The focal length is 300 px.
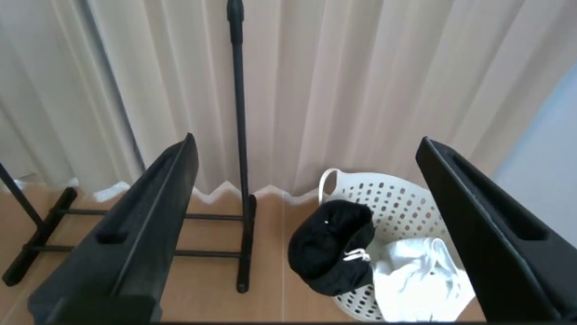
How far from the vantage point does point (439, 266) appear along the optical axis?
0.742 meters

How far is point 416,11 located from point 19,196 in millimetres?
1351

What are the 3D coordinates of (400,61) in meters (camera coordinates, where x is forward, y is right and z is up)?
(0.921, 0.343, 0.307)

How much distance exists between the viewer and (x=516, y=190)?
1.124 m

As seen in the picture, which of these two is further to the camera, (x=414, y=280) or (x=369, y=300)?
(x=369, y=300)

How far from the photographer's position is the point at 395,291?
71.7cm

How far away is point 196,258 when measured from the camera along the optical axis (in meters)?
1.095

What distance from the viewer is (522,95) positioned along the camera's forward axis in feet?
3.277

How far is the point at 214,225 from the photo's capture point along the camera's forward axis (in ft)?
3.952

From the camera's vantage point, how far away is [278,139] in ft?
3.857

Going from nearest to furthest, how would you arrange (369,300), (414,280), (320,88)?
(414,280)
(369,300)
(320,88)

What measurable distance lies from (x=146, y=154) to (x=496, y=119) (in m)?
1.272

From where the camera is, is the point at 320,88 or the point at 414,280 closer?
the point at 414,280

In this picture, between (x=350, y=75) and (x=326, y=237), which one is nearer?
(x=326, y=237)

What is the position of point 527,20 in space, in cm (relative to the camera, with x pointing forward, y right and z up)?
(83.7, 66.6, 39.4)

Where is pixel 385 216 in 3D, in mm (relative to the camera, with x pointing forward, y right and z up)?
(1105, 356, -197)

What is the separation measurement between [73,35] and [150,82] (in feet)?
0.740

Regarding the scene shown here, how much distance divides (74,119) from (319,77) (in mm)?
850

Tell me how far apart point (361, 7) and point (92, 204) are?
1.247m

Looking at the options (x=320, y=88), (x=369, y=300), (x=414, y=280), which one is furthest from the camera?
(x=320, y=88)

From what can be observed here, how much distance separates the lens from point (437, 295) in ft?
2.307

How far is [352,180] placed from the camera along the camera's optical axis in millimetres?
987

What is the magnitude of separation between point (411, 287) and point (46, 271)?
1.164 metres
